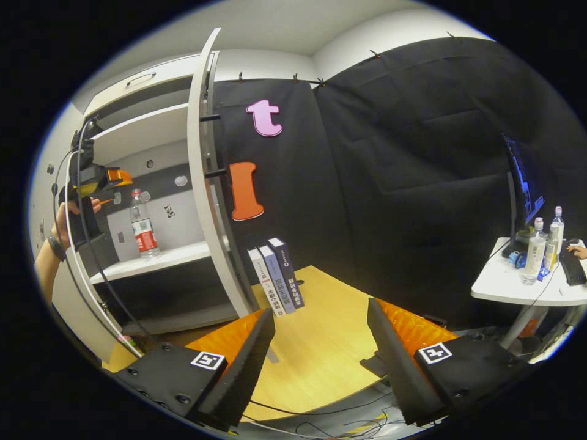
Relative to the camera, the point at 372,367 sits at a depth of 28 cm.
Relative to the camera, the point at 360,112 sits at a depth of 81 cm.
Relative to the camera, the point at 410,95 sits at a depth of 55 cm.
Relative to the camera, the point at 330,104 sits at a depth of 94 cm.
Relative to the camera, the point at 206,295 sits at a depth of 55 cm.
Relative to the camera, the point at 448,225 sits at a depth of 56 cm.
